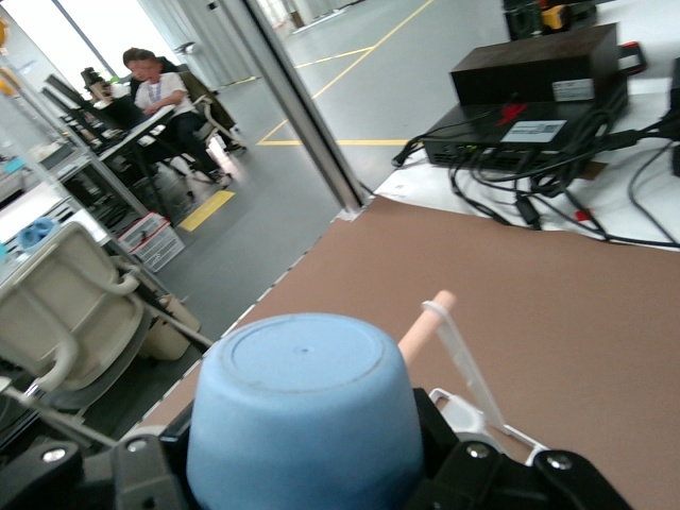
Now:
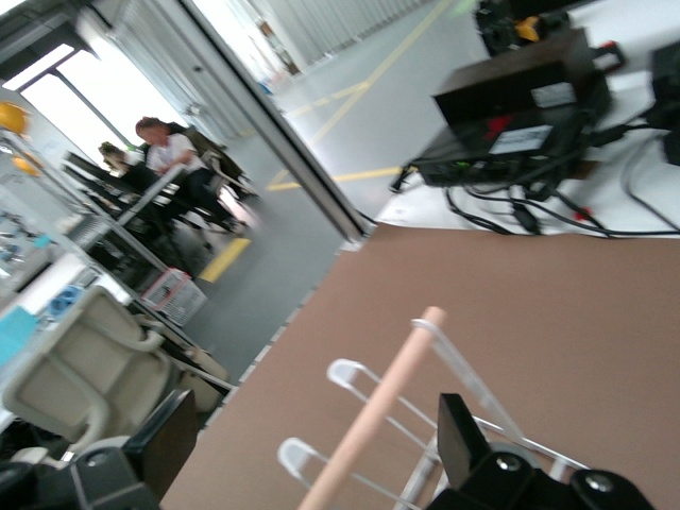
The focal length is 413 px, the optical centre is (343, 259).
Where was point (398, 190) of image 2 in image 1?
[402, 165]
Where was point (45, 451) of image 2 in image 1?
[8, 381]
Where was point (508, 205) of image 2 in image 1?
[512, 196]
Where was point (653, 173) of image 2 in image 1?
[659, 184]
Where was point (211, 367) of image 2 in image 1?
[184, 316]
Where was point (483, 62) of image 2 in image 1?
[507, 44]
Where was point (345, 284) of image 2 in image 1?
[338, 253]
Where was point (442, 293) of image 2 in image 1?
[437, 275]
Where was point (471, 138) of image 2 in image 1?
[483, 122]
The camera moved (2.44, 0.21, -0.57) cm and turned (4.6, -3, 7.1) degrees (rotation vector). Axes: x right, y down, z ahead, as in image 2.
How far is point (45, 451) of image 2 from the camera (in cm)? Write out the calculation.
In image 1: (8, 381)
Lens distortion: small
Corrected for the turn = (8, 381) rotated by (-4.6, 3, -7.1) degrees = (52, 452)
Shift in x = 52 - 45 = 7 px, too small to triangulate
Depth by eye ≈ 131.7 cm
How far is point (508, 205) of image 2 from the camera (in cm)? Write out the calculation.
In image 1: (512, 196)
Lens distortion: small
Corrected for the turn = (512, 196) rotated by (-4.6, 3, -7.1) degrees = (528, 207)
Shift in x = 528 - 508 = 20 px
Pixels from centre = 528 - 343 = 185 px
Depth = (focal length × move right - pixels from centre × move ahead) / shift = (413 × 2.44 - 185 × (-0.57)) / 20 = (1007.72 - (-105.45)) / 20 = 1113.17 / 20 = 55.7 cm
